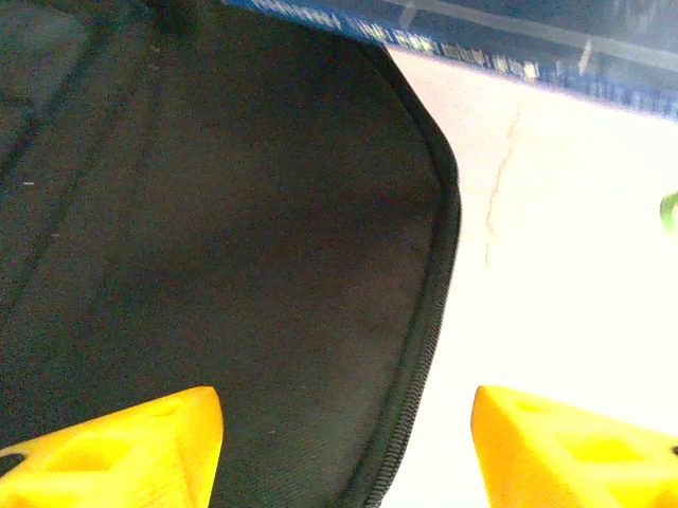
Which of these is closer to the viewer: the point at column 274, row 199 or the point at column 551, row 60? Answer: the point at column 551, row 60
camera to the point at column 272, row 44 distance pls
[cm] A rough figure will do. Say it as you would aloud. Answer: twenty-one centimetres
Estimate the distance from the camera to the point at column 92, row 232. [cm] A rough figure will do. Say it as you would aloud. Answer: eighteen centimetres
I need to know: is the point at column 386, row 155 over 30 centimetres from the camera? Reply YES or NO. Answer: NO
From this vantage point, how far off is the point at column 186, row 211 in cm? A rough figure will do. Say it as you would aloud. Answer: nineteen centimetres
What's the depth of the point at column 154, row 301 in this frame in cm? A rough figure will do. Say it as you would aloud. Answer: eighteen centimetres
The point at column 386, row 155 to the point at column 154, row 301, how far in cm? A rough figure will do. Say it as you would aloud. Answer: twelve centimetres
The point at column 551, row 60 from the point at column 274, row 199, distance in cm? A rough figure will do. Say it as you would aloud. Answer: twelve centimetres
